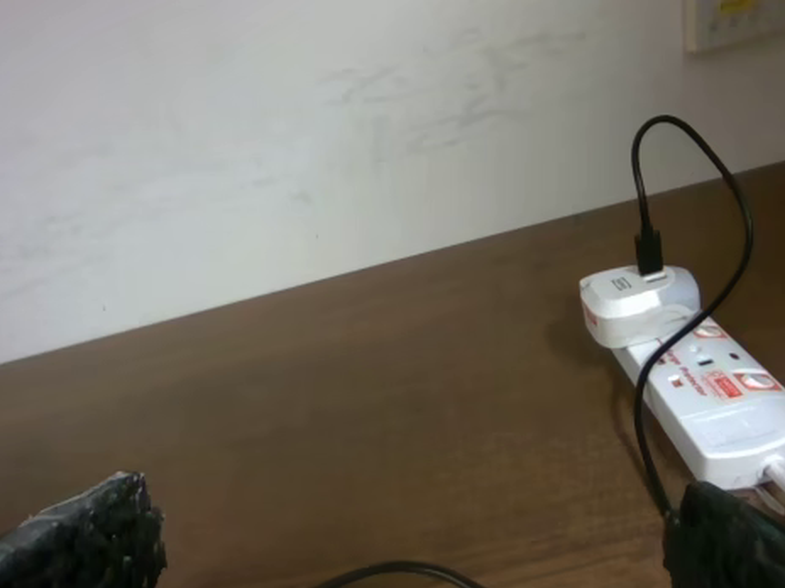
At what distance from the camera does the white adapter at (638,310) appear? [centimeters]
~34.4 centimeters.
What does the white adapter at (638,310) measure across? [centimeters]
~4.9 centimeters.
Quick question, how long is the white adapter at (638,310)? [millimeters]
~72 millimeters.
